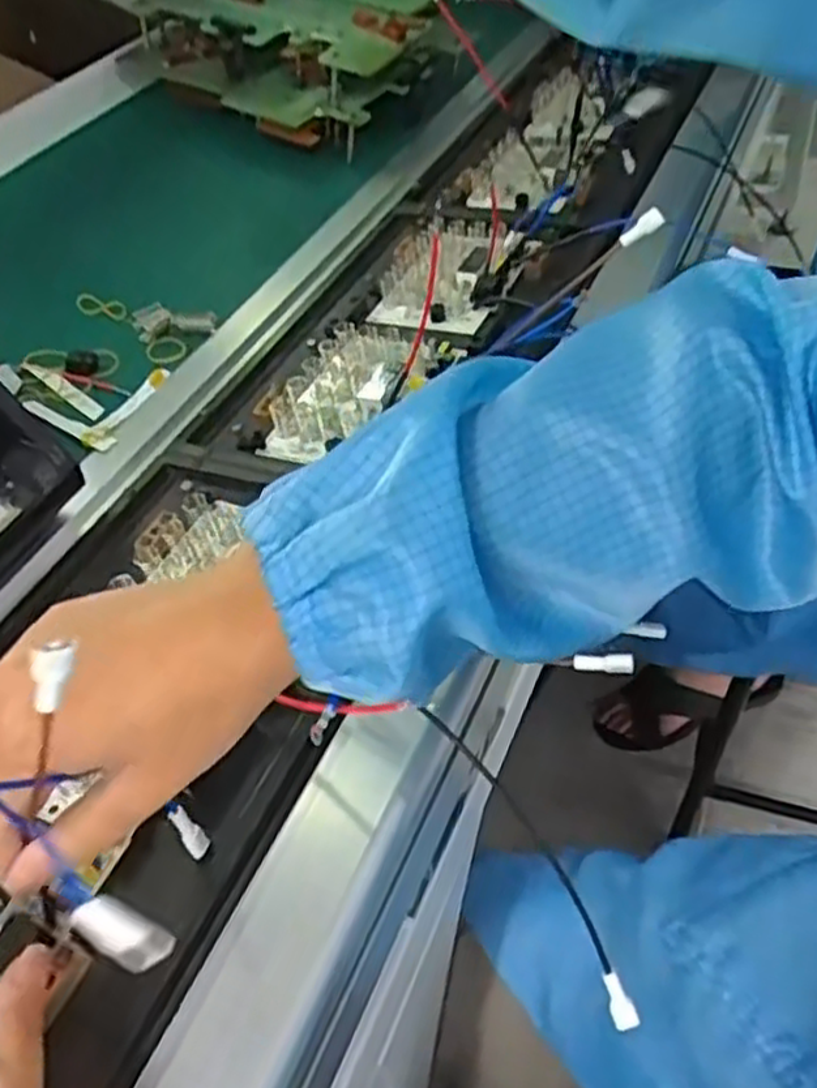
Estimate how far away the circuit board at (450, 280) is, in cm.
65.8
